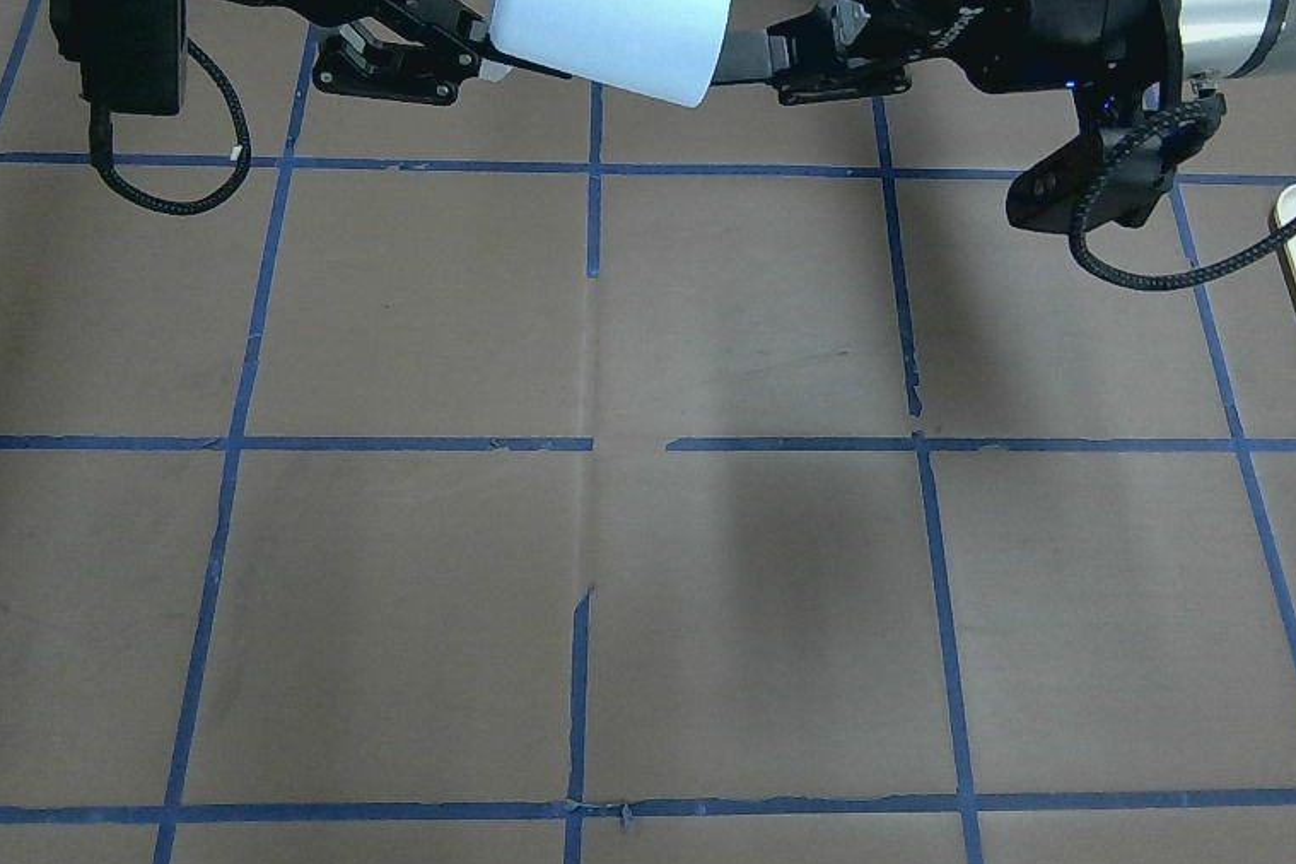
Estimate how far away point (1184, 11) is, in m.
0.445
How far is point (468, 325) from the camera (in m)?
0.898
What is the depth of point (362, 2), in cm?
46.5
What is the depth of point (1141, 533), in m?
0.839
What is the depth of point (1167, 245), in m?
0.961
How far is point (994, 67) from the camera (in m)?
0.457
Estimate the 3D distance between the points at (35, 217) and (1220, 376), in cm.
91.9
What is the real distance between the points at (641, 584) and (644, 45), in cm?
45.7
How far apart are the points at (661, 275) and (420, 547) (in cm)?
27.1
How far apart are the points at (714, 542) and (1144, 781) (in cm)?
31.1
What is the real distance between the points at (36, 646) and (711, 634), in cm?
43.6
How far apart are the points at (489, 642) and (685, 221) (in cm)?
35.3
